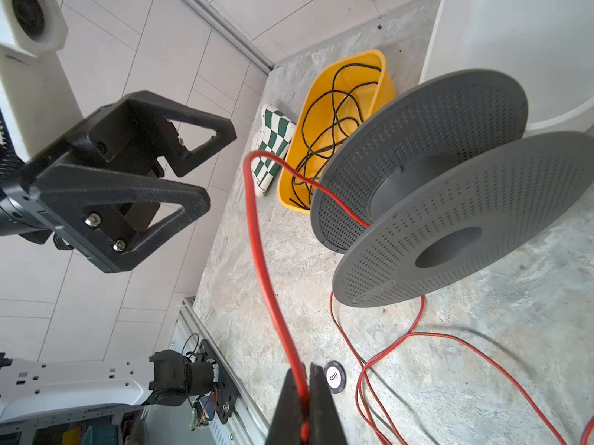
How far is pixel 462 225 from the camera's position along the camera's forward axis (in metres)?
0.17

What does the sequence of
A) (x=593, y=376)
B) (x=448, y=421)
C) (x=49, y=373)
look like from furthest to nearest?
(x=49, y=373)
(x=448, y=421)
(x=593, y=376)

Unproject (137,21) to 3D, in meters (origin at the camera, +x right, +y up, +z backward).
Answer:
(-0.369, 0.438, -0.632)

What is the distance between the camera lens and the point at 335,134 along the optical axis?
47.9cm

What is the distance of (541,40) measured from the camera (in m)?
0.28

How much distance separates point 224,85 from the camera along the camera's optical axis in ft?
2.52

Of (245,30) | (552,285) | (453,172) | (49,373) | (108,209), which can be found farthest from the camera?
(245,30)

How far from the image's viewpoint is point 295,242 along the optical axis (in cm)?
49.1

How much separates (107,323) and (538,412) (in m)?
0.90

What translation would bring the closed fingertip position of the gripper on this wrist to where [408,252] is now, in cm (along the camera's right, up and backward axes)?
(8.0, 3.5, -8.9)

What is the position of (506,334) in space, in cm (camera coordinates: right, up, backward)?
(20.4, -10.2, -22.9)

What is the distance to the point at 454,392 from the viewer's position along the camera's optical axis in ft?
0.80

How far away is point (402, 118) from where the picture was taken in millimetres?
175

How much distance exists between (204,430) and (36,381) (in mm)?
336

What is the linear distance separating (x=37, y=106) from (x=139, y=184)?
77mm

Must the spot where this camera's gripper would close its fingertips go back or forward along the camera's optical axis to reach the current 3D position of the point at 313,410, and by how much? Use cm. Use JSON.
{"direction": "back", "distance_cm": 2.3}

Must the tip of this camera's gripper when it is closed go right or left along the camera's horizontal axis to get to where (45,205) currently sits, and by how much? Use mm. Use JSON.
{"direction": "left", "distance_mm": 134}

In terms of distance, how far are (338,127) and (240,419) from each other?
1.813 feet

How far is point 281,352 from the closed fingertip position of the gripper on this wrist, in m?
0.38

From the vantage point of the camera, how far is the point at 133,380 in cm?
42.7

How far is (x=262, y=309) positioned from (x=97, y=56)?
0.64 m

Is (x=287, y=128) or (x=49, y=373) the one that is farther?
(x=287, y=128)

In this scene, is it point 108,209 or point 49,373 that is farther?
point 49,373

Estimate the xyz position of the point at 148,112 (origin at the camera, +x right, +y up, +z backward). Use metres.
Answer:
(-0.113, 0.078, -0.202)

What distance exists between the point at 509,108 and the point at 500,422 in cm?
25.5

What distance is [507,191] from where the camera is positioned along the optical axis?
14.9 centimetres

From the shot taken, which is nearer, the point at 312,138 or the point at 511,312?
the point at 511,312
